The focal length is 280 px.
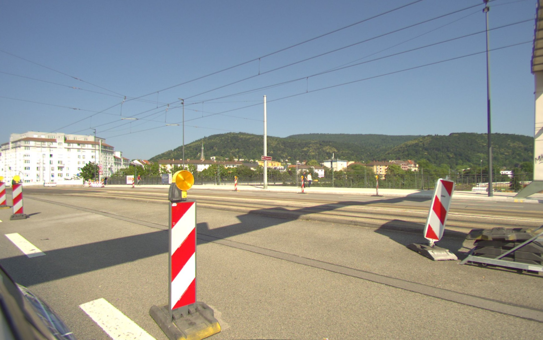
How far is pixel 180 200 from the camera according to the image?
14.0 metres

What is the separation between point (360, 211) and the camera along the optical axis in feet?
30.1

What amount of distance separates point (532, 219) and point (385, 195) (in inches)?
563

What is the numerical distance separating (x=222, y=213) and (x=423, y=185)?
20.7 meters

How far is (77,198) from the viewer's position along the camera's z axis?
18.2 metres

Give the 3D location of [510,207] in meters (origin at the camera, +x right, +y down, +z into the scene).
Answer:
(10.71, 1.66, 12.41)

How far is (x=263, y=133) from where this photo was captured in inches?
1188

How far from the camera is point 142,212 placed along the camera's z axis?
1051 cm

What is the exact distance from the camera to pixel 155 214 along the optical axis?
10102mm

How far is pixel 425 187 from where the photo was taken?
2403cm

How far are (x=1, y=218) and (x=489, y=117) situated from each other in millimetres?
25075

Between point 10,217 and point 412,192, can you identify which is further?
point 412,192

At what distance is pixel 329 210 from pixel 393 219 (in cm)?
247

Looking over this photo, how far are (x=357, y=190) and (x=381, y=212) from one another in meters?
17.9

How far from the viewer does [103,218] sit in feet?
31.9

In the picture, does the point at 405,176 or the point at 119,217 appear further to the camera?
the point at 405,176

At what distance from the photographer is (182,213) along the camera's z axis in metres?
9.99

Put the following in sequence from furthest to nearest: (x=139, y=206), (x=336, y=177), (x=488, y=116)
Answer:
(x=336, y=177), (x=488, y=116), (x=139, y=206)

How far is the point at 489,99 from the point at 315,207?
1526cm

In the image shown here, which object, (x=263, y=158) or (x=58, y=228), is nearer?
(x=58, y=228)

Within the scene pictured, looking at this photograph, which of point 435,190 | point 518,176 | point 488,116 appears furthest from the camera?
point 435,190

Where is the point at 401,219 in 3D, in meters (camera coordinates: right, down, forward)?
(3.48, 1.28, 7.32)

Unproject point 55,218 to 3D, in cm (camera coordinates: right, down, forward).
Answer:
(-738, 167, 983)
